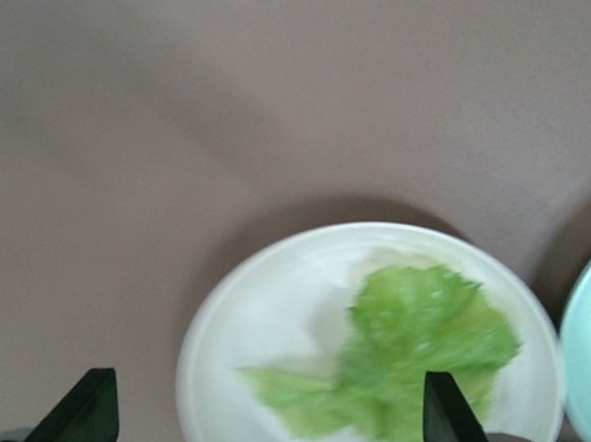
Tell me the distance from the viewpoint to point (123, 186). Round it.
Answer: 12 inches
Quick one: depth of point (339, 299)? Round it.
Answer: 12 inches
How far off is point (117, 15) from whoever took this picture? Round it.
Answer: 11 inches
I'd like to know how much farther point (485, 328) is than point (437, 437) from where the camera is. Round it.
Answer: 7 inches
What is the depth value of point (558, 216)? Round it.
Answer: 12 inches
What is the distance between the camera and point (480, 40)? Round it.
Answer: 11 inches
